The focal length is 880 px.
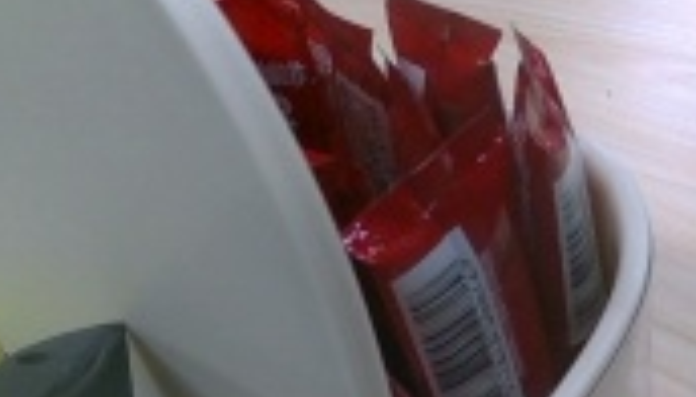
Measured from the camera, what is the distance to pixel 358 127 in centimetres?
15.0

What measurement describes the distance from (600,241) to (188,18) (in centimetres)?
8.6

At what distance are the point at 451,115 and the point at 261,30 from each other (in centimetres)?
5.4

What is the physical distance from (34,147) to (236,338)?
28 mm

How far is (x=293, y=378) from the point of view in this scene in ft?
0.226

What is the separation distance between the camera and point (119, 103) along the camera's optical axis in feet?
0.224

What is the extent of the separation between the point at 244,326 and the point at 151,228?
0.012 m

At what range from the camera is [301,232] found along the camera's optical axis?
60mm

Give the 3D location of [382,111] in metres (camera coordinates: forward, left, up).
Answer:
(0.139, -0.006, 0.013)

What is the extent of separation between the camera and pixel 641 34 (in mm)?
389

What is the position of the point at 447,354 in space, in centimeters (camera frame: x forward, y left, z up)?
(11.2, -1.3, -2.0)

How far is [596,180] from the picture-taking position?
0.127 m

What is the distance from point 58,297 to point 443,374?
4.8cm

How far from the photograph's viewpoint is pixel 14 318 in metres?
0.130

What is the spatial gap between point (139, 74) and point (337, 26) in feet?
0.270

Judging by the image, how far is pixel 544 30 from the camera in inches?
16.31

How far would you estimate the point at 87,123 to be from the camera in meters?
0.074

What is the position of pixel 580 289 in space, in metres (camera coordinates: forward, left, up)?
(0.125, -0.034, -0.013)

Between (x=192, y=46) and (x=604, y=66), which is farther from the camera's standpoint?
(x=604, y=66)
